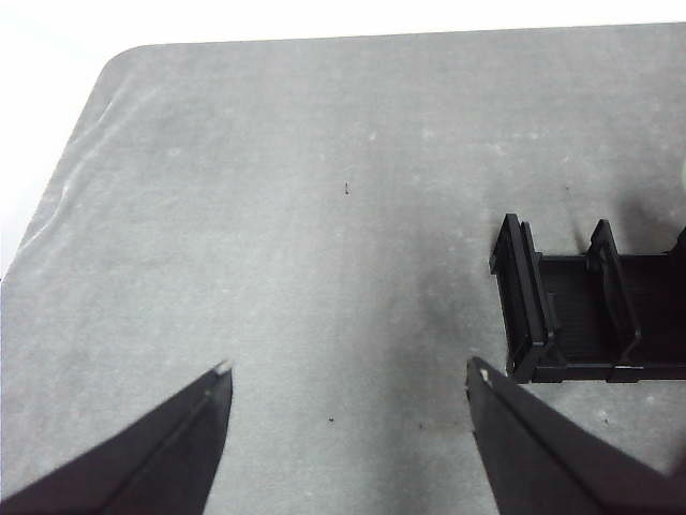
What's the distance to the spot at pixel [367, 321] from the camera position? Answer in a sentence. The estimated depth of the spot at pixel [367, 321] from the camera is 0.449 meters.
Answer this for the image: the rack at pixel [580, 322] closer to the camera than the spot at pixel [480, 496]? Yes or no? No
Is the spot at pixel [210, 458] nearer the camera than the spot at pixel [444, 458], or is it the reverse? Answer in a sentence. In the comparison between the spot at pixel [210, 458] and the spot at pixel [444, 458], the closer to the camera is the spot at pixel [210, 458].
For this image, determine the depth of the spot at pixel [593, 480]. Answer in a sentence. The picture puts the spot at pixel [593, 480] at a depth of 0.072 meters.
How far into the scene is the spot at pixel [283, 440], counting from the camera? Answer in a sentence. Along the camera's viewing axis, the spot at pixel [283, 440] is 0.395 meters out.
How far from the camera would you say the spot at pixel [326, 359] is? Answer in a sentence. The camera depth at the spot at pixel [326, 359] is 0.430 meters.
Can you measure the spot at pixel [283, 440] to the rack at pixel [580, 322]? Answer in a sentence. The vector from the spot at pixel [283, 440] to the rack at pixel [580, 322] has a length of 0.274 meters.
